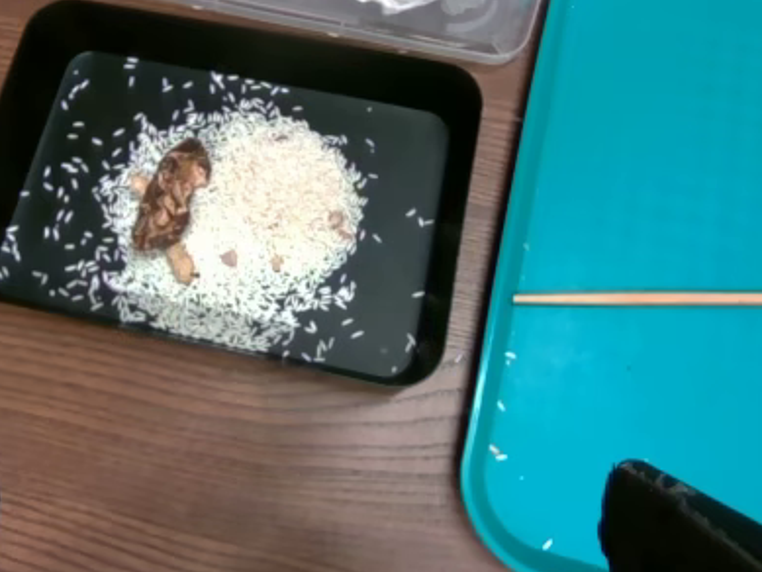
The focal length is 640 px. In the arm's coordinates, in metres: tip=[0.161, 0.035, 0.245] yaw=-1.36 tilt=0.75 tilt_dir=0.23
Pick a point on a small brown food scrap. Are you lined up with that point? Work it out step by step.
Small brown food scrap: at (185, 171)
Spot straight below the gripper: (305, 464)
Offset right in the image: about -0.071 m
Offset up in the image: about 0.160 m
Image right, in the arm's axes = (cos(yaw), sin(yaw)) = (cos(-1.36), sin(-1.36)) = (0.209, -0.978)
Image up, in the arm's axes = (-sin(yaw), cos(yaw)) = (0.978, 0.209)
Move = offset right * image right + offset up * image up = -0.071 * (0.209, -0.978) + 0.160 * (0.978, 0.209) = (0.142, 0.103) m
New position = tip + move = (0.161, 0.035) + (0.142, 0.103) = (0.303, 0.138) m
Distance to move = sqrt(0.142^2 + 0.103^2) = 0.175 m
Lined up (within 0.02 m)? 0.175 >= 0.02, so no
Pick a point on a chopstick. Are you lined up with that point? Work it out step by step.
Chopstick: at (527, 298)
Spot straight below the gripper: (305, 464)
Offset right in the image: about 0.123 m
Offset up in the image: about 0.090 m
Image right, in the arm's axes = (cos(yaw), sin(yaw)) = (cos(-1.36), sin(-1.36)) = (0.209, -0.978)
Image up, in the arm's axes = (-sin(yaw), cos(yaw)) = (0.978, 0.209)
Move = offset right * image right + offset up * image up = 0.123 * (0.209, -0.978) + 0.090 * (0.978, 0.209) = (0.114, -0.101) m
New position = tip + move = (0.161, 0.035) + (0.114, -0.101) = (0.275, -0.066) m
Distance to move = sqrt(0.114^2 + (-0.101)^2) = 0.152 m
Lined up (within 0.02 m)? 0.152 >= 0.02, so no
